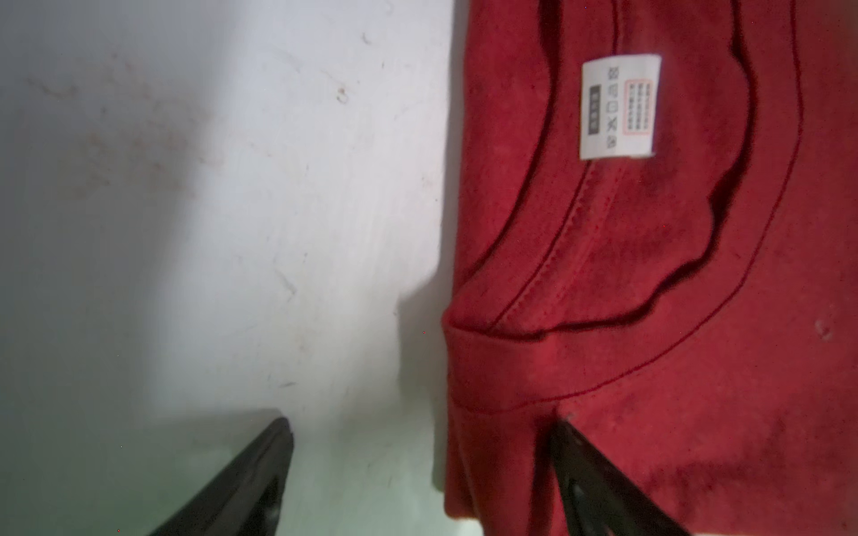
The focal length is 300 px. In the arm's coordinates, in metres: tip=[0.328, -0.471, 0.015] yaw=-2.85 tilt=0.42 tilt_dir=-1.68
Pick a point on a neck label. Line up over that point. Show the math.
Neck label: pixel (617, 106)
Spot straight below the gripper: (425, 432)
Error right in the image ~ 0.054 m
Error up in the image ~ 0.092 m
Image right, in the arm's axes = (cos(yaw), sin(yaw)) = (cos(-2.85), sin(-2.85)) = (-0.958, -0.287)
Image up, in the arm's axes = (-sin(yaw), cos(yaw)) = (0.287, -0.958)
Move = error right * image right + error up * image up = 0.054 * (-0.958, -0.287) + 0.092 * (0.287, -0.958) = (-0.025, -0.104) m
Target = tip + move = (0.328, -0.471) + (-0.025, -0.104) = (0.303, -0.575) m
Distance to move = sqrt((-0.025)**2 + (-0.104)**2) = 0.107 m
Lined up already (within 0.02 m)? 0.107 >= 0.02, so no
